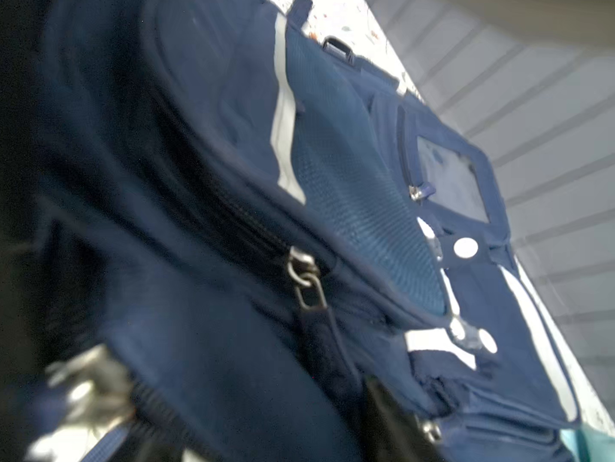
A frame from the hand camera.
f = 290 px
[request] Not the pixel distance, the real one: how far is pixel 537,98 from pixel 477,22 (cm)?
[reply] I'd say 13.0 centimetres.
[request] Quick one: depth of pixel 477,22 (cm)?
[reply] 43.4 centimetres.
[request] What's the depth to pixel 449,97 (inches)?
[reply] Looks like 19.0 inches.
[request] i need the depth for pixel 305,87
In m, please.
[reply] That's 0.132 metres.
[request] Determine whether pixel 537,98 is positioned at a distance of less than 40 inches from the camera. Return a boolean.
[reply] True
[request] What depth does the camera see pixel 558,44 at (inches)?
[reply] It's 15.2 inches away.
